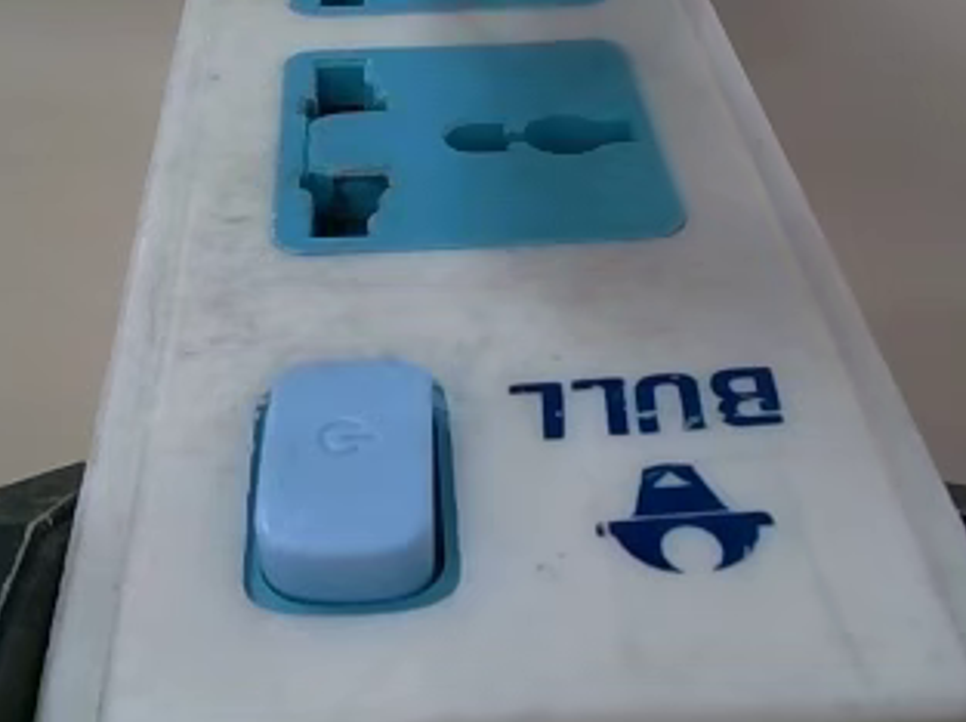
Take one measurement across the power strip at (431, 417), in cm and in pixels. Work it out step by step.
Physical size ≈ 5.7 cm
Endpoints: (116, 350), (961, 530)
Size in pixels = √((961 − 116)² + (530 − 350)²) = 864 px
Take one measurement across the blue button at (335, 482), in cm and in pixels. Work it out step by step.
Physical size ≈ 1.0 cm
Endpoints: (257, 482), (433, 482)
Size in pixels = 433 − 257 = 176 px
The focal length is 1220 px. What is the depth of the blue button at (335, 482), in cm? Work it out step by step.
Depth = focal length × physical size / size in pixels = 1220 × 1.0 / 176 = 6.9 cm
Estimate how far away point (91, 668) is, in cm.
6.7
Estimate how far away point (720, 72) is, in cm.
11.5
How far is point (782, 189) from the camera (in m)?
0.099
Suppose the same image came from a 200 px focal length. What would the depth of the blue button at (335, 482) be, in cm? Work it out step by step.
Depth = focal length × physical size / size in pixels = 200 × 1.0 / 176 = 1.1 cm
